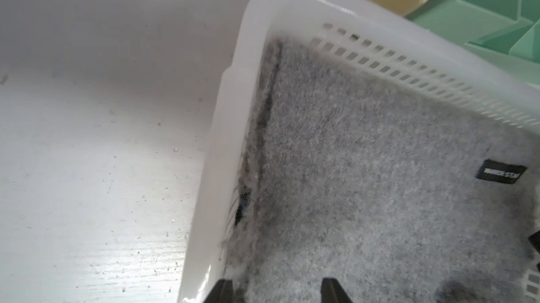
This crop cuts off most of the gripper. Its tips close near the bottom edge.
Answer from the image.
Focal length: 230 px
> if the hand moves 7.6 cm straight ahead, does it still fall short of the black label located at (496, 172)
yes
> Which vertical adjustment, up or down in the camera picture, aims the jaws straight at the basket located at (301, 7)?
up
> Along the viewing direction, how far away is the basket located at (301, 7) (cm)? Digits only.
12.7
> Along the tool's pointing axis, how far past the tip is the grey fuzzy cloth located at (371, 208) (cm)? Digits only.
6.3
